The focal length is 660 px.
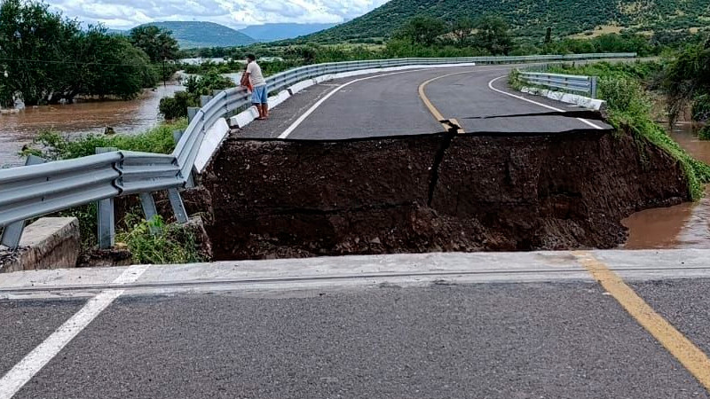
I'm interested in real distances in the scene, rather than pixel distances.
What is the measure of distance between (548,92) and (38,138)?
1452cm

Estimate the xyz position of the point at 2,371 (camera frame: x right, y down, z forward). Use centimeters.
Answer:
(-186, 91, 351)

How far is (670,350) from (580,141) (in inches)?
373

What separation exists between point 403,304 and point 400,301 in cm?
6

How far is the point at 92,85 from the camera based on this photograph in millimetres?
57719

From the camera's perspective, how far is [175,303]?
4426mm

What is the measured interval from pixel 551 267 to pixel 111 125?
3111 cm

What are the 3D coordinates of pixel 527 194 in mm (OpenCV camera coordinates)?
(2967, -84, 11430)

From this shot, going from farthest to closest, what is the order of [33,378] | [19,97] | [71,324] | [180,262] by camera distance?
[19,97] → [180,262] → [71,324] → [33,378]

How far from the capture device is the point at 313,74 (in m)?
27.1

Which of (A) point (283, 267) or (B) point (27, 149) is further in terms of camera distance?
(B) point (27, 149)

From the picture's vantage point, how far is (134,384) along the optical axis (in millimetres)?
3357

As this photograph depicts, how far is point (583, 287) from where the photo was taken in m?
4.59

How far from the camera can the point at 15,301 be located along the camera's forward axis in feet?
14.7

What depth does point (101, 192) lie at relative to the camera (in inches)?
237

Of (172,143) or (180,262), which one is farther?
(172,143)

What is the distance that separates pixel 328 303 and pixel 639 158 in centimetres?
1239

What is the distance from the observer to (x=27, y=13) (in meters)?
55.3

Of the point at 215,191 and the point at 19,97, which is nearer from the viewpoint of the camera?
the point at 215,191

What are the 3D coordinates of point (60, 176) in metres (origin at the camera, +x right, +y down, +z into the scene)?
(-2.45, -0.19, 5.54)

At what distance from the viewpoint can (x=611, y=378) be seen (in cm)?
337

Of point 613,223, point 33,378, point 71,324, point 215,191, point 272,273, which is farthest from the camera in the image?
point 613,223

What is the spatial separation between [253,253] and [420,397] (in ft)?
24.1
